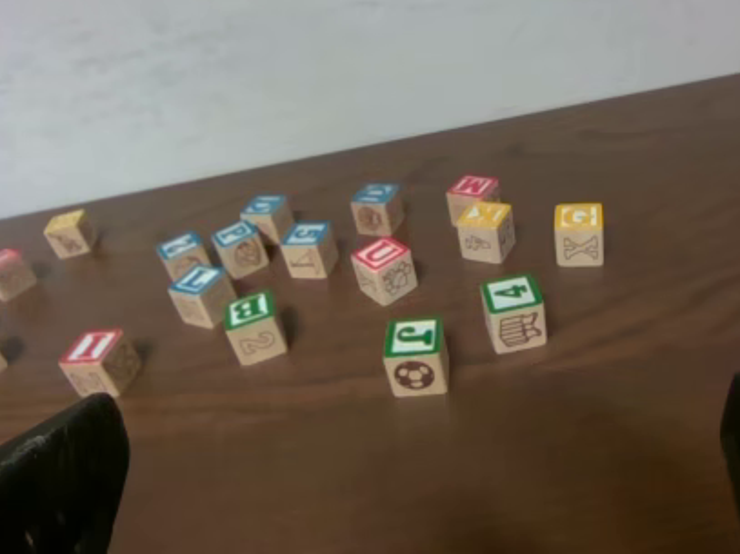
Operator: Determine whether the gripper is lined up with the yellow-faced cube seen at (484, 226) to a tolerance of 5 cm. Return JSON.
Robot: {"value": false}
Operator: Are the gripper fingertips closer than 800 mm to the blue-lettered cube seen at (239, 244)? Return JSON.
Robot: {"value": true}
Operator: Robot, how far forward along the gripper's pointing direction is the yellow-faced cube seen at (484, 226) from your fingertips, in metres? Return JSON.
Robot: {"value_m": 0.289}
